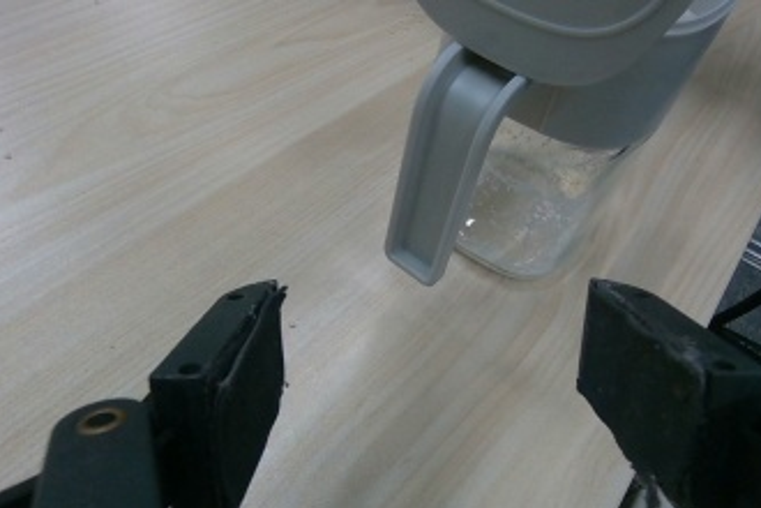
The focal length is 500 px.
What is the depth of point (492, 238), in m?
0.20
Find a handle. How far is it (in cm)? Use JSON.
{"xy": [471, 88], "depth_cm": 12.7}
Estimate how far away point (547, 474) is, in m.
0.16
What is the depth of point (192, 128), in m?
0.23
